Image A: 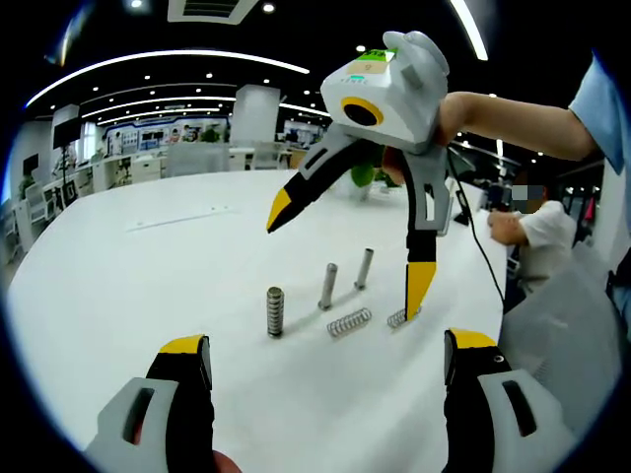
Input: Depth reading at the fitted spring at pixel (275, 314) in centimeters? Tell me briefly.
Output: Around 18 cm.
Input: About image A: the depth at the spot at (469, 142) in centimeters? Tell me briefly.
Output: Somewhere near 440 cm.
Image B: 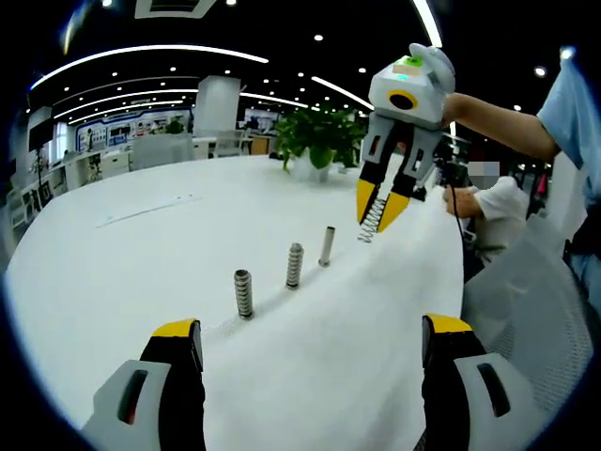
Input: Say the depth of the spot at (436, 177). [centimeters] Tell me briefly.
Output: About 124 cm from the camera.
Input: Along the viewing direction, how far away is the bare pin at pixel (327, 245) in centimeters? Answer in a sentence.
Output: It's about 27 cm away.
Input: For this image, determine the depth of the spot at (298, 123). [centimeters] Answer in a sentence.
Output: I'd say 62 cm.
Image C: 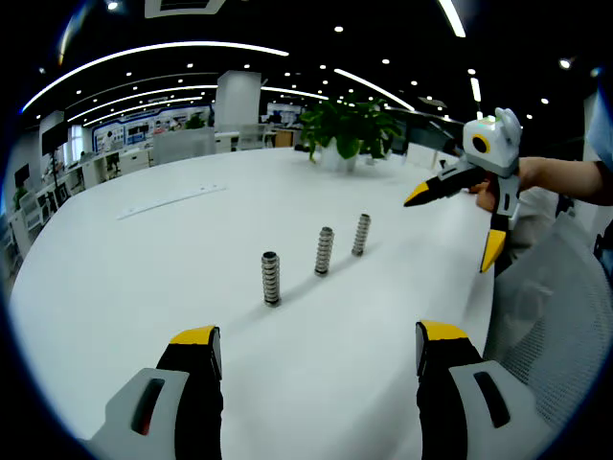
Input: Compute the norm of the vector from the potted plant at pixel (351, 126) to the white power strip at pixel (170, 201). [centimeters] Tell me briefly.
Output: roughly 55 cm
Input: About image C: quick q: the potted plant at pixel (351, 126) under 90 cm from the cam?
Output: yes
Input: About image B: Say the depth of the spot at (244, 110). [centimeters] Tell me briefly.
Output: Roughly 495 cm.
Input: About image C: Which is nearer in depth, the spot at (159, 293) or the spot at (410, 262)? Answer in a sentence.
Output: The spot at (159, 293) is closest.
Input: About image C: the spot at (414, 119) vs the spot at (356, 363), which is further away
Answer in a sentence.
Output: It would be the spot at (414, 119).
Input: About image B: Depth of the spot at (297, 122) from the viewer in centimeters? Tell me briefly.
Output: 62 cm from the camera.
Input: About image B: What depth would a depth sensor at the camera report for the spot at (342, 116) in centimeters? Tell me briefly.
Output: 59 cm, roughly.
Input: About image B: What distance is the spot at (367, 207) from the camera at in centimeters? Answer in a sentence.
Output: Its depth is about 21 cm.
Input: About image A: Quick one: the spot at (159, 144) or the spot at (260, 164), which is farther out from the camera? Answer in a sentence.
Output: The spot at (159, 144) is the farther one.
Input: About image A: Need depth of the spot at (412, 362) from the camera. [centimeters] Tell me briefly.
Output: Looks like 18 cm.
